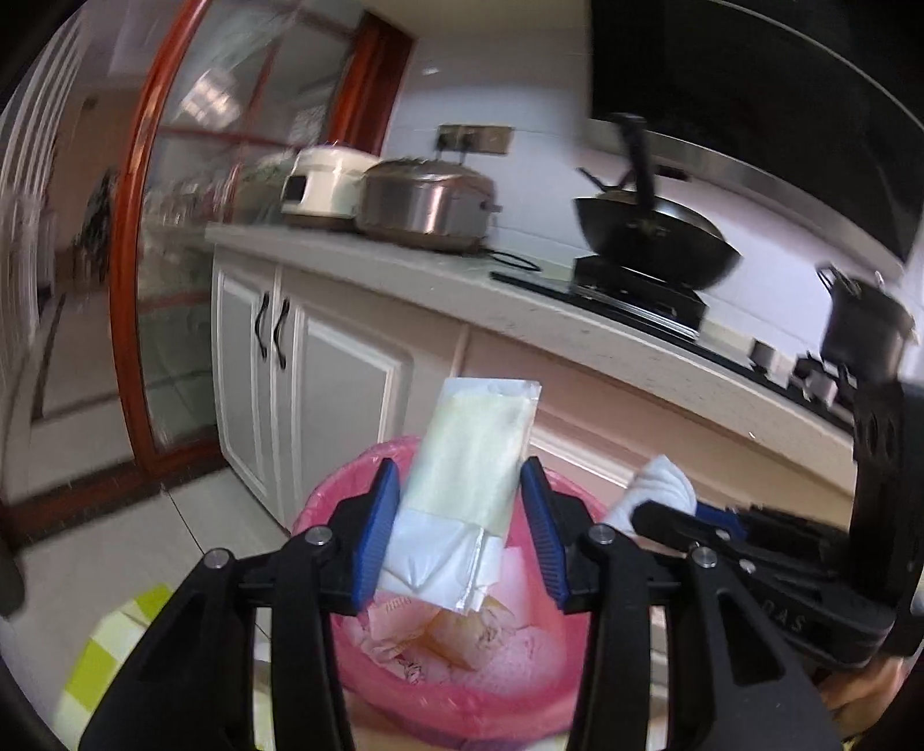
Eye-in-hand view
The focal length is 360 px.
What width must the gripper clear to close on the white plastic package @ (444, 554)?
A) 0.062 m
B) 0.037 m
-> B
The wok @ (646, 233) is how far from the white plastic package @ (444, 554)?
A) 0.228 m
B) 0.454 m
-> B
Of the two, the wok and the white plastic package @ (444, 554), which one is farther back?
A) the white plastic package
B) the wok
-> B
